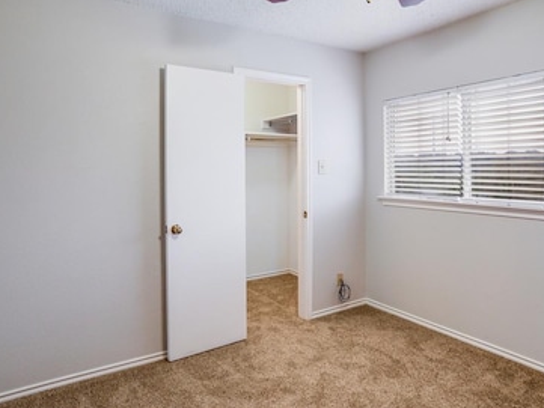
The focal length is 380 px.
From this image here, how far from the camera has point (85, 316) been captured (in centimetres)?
252

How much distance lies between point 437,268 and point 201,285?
6.03 ft

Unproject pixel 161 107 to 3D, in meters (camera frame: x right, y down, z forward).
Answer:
(-0.75, -0.68, 2.66)

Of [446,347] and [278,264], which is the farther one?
[278,264]

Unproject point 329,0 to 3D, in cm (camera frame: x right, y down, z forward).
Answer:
(38, -133, 237)

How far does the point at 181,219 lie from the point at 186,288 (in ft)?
1.60

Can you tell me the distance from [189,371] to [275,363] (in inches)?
22.2

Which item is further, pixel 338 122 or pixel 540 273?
pixel 338 122

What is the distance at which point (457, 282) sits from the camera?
9.33ft

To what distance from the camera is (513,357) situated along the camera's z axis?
8.27 ft

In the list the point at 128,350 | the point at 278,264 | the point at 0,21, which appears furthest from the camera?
the point at 278,264

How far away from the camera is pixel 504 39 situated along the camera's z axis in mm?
2423

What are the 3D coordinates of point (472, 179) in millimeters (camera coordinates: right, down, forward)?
(1516, -186, 2751)

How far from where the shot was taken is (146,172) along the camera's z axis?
265 cm

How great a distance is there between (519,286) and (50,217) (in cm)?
302

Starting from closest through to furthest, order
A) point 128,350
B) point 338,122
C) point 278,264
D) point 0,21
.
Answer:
1. point 0,21
2. point 128,350
3. point 338,122
4. point 278,264

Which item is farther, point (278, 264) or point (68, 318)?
point (278, 264)

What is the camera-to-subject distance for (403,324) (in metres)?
3.18

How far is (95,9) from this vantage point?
95.5 inches

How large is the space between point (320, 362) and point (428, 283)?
1.13 metres

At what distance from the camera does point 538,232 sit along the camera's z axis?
2343mm

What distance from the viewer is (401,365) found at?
2536 mm

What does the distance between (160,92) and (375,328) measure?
2467 millimetres
